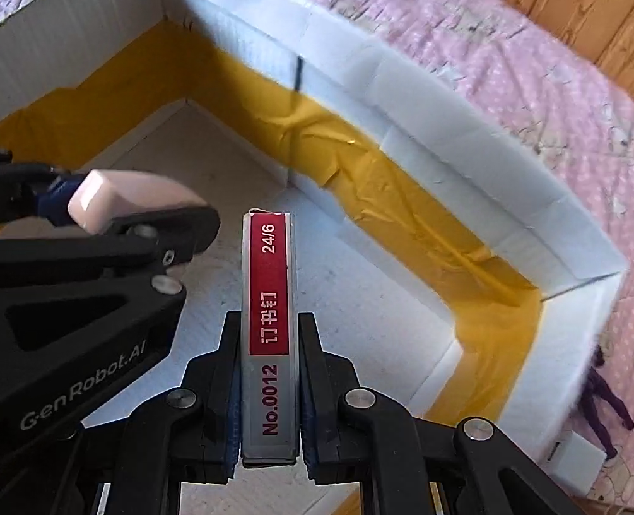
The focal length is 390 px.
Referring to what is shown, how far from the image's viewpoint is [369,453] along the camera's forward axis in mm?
71

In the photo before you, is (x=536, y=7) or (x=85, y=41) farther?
(x=536, y=7)

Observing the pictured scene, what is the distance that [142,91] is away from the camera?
19.0 cm

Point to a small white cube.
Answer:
[578,457]

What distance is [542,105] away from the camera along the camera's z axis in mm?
269

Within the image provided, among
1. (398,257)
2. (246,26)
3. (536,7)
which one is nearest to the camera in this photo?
(246,26)

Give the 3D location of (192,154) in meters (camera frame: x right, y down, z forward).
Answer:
(-0.073, -0.061, 0.217)

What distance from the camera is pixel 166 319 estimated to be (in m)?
0.077

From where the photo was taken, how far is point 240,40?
140 mm

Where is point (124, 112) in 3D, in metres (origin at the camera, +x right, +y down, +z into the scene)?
(-0.108, -0.082, 0.190)

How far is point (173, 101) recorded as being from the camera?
0.708 ft

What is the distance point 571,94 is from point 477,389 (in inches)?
11.83

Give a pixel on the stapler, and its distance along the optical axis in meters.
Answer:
(123,195), 0.108 meters

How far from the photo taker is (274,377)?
0.305 ft

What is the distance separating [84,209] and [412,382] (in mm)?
169

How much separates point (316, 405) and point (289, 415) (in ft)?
0.042

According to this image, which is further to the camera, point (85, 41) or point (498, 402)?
point (85, 41)

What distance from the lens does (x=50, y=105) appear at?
14.1 centimetres

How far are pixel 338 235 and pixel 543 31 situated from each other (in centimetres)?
32.6
